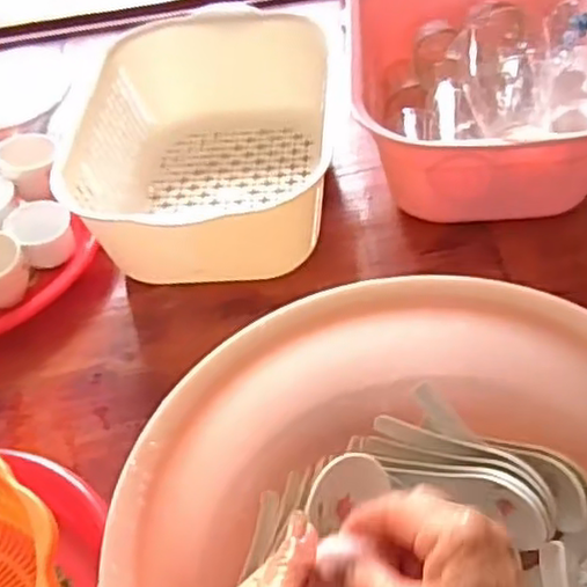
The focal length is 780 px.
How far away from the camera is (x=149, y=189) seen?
2.515ft

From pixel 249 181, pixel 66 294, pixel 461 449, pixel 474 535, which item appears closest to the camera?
pixel 474 535

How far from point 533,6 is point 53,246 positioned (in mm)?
480

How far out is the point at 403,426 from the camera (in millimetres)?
498

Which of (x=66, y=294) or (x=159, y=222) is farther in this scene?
(x=66, y=294)

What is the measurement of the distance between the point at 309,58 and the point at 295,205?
21.8 cm

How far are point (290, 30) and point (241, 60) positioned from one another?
5.6 centimetres

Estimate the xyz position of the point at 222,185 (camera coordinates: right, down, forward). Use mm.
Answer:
(-66, -101, 759)

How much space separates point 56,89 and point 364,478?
70.2 cm

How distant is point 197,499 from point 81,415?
171 mm

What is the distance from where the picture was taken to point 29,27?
3.365ft

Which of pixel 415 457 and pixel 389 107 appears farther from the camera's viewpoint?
pixel 389 107

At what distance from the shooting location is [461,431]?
1.633ft

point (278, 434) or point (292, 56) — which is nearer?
point (278, 434)

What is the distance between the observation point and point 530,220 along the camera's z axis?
67.3 cm

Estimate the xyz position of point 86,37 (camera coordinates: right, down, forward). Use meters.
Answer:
(-0.250, -0.309, 0.997)

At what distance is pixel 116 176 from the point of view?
742 mm

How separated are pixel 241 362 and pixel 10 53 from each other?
659mm

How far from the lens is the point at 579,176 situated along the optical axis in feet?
2.089

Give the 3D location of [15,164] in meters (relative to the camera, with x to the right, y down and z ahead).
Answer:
(-0.247, -0.113, 0.730)

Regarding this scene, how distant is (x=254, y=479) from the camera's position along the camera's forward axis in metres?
0.502

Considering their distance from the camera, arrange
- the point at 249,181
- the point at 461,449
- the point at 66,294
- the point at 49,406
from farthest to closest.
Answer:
the point at 249,181 → the point at 66,294 → the point at 49,406 → the point at 461,449

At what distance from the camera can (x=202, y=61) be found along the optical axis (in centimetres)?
77.9
